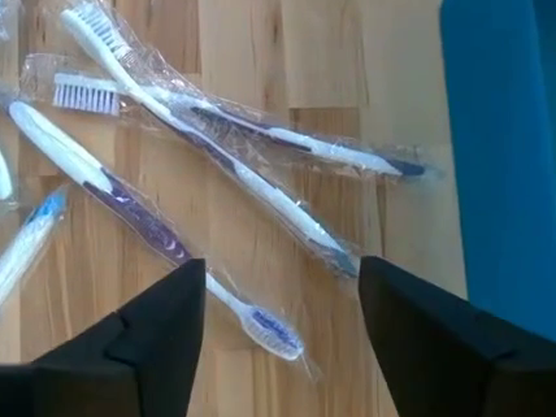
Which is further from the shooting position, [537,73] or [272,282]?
[272,282]

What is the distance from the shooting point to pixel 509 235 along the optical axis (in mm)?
190

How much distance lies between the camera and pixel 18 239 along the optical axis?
0.584ft

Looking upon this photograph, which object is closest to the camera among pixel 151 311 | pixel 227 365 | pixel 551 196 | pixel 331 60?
pixel 151 311

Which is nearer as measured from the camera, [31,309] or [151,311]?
[151,311]

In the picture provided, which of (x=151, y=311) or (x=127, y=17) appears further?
(x=127, y=17)

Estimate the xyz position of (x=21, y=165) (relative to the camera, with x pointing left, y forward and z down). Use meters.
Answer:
(0.119, 0.186, -0.020)

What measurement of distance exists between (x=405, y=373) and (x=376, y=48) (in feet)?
0.613

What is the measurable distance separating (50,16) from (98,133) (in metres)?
0.062

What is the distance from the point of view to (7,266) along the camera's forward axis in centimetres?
17.6

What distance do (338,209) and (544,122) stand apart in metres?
0.093

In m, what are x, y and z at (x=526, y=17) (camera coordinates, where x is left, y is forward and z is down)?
(-0.098, 0.170, -0.075)

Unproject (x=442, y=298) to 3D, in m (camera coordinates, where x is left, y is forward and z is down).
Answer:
(-0.031, 0.082, 0.017)

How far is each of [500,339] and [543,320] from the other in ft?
0.427

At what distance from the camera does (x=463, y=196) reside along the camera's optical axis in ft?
0.738

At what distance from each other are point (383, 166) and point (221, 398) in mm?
139

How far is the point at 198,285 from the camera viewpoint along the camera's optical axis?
91 millimetres

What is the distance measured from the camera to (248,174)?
202 mm

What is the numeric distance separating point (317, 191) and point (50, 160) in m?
0.129

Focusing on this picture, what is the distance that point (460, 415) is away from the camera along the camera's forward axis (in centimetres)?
6.8

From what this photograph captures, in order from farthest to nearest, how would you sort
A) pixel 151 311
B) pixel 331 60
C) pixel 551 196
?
1. pixel 331 60
2. pixel 551 196
3. pixel 151 311

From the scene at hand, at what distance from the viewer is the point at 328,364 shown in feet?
0.680

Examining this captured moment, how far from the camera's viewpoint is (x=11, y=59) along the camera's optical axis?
0.619 feet
